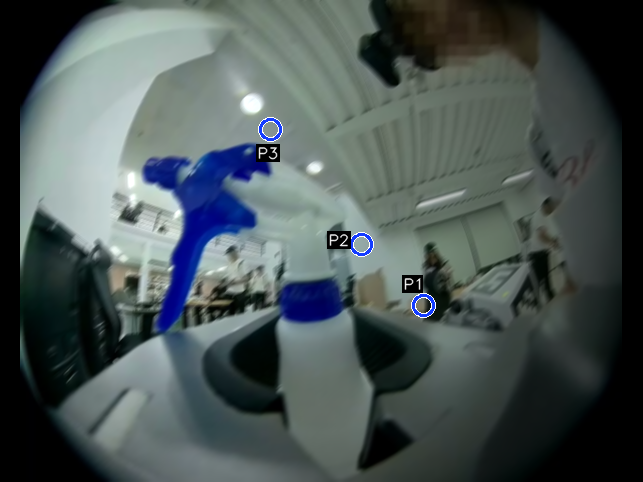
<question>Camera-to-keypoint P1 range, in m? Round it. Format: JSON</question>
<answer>{"value_m": 1.5}</answer>
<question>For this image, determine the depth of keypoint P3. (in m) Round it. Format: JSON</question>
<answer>{"value_m": 3.5}</answer>
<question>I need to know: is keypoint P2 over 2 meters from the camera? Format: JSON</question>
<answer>{"value": true}</answer>
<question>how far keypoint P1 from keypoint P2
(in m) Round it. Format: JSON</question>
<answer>{"value_m": 3.4}</answer>
